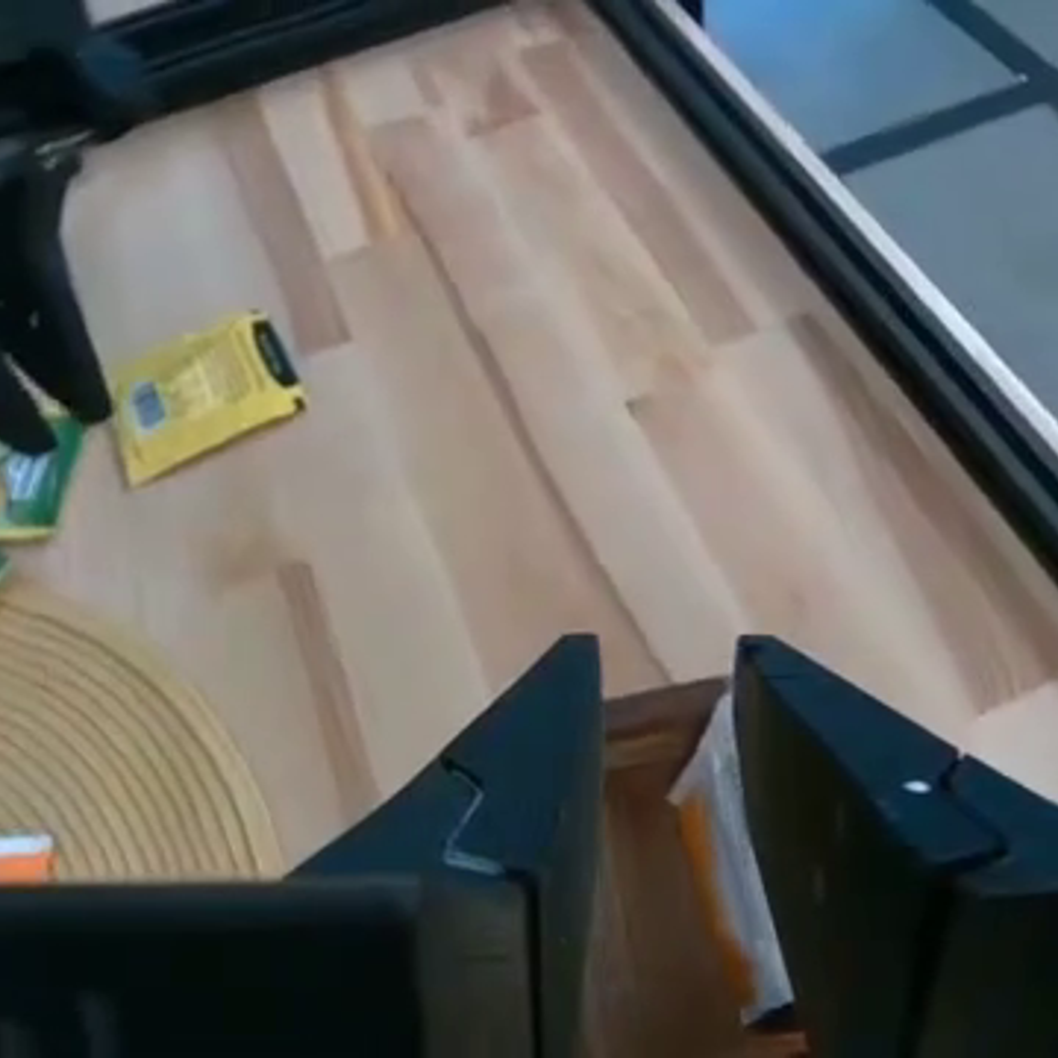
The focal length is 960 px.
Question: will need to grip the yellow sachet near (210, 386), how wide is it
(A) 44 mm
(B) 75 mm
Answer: B

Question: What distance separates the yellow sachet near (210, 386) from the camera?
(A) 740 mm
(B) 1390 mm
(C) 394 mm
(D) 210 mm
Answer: C

